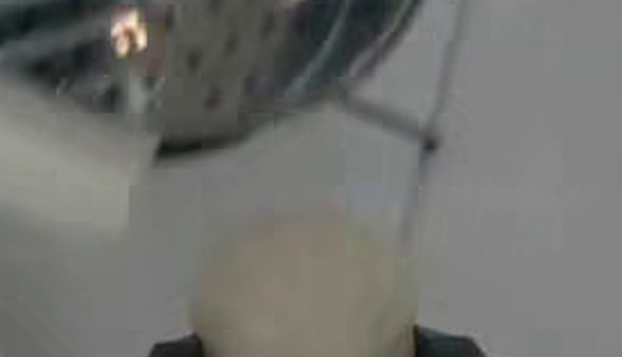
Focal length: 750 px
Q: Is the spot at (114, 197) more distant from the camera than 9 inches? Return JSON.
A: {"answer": true}
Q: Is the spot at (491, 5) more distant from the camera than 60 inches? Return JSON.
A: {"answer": false}
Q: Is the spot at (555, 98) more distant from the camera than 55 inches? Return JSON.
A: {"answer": false}
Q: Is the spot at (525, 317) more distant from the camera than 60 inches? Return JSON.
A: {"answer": false}
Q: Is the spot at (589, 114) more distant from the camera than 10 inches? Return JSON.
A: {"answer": true}
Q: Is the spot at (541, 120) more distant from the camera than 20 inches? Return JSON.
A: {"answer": true}
